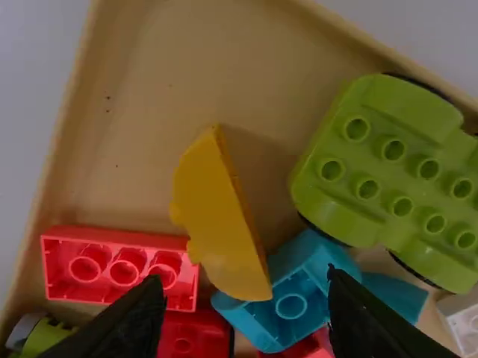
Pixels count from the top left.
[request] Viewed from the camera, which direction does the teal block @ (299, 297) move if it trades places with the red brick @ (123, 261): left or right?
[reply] Left.
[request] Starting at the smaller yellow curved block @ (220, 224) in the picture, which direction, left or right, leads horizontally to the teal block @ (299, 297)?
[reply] Right.
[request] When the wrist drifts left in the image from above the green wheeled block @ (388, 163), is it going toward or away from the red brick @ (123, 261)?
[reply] Toward.
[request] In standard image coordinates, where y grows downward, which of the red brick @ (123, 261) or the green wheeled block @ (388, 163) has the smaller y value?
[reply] The green wheeled block.
